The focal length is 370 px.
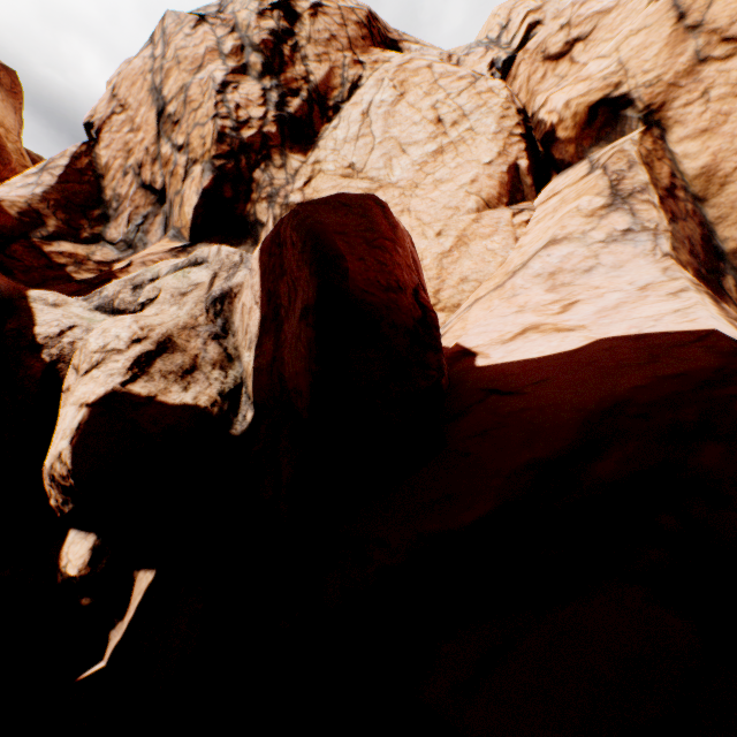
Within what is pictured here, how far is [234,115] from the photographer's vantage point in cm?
1664

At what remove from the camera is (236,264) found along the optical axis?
25.0 ft

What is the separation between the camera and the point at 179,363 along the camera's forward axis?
623cm

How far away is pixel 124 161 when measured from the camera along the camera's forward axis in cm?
2022

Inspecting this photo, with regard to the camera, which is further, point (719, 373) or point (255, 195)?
point (255, 195)

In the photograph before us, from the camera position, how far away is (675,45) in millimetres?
11969

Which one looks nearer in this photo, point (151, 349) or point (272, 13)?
point (151, 349)

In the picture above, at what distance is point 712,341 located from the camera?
444 centimetres

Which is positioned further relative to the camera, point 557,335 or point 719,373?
point 557,335

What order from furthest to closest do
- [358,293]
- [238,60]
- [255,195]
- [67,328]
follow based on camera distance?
[238,60], [255,195], [67,328], [358,293]

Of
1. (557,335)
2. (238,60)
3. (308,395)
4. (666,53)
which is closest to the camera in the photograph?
(308,395)

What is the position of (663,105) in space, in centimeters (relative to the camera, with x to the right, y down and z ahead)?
(946, -842, 1180)

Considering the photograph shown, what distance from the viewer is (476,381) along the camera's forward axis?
5.72 metres

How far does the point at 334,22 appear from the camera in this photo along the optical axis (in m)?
19.5

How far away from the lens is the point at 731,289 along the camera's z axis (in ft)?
32.3

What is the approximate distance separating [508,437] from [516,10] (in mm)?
27271

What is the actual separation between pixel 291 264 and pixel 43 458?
7.17m

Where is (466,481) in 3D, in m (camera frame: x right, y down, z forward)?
(1.02, 1.18, 3.82)

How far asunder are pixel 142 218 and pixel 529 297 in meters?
20.0

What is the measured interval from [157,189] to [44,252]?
598 centimetres

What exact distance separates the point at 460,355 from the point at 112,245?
20889mm

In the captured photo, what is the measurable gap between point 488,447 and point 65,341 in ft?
31.0

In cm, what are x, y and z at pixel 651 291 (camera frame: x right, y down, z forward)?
(511, -138, 666)
